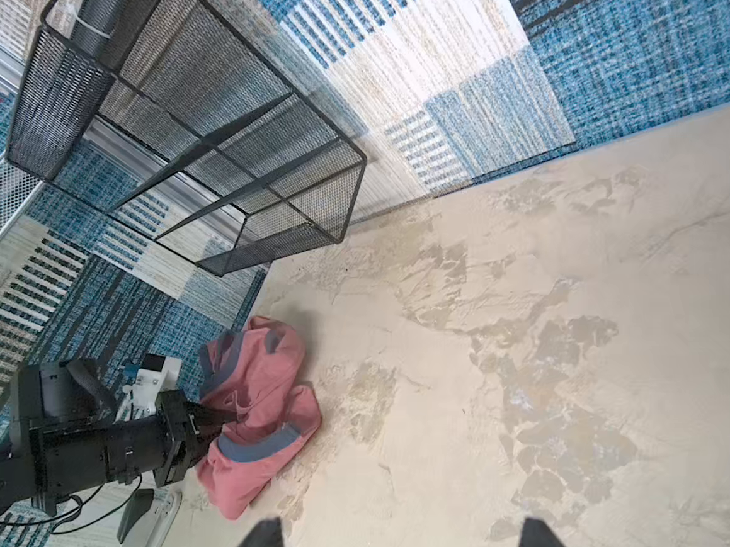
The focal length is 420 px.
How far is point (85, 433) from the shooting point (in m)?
0.455

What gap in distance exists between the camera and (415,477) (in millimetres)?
359

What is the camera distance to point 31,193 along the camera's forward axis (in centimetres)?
60.1

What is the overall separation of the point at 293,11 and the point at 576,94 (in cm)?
29.1

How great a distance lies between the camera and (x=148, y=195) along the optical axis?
79.5 centimetres

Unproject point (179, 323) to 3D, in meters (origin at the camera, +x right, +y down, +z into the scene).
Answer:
(-0.330, 0.089, 0.797)

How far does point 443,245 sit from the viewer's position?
0.496 meters

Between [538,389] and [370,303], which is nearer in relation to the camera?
[538,389]

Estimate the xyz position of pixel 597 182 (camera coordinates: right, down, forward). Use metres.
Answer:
(0.216, -0.077, 0.382)

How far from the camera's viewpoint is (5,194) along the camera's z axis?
625 mm

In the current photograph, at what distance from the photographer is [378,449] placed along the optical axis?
40.5cm

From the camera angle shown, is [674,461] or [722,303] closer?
[674,461]

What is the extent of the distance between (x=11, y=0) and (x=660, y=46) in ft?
2.350

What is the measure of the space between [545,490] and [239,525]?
377 millimetres

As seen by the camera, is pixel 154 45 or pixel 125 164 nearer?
pixel 154 45

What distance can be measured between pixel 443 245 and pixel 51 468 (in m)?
0.448

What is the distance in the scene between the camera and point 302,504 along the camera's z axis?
443mm

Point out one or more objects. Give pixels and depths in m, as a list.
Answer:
- red shirt (260, 389): 0.527 m
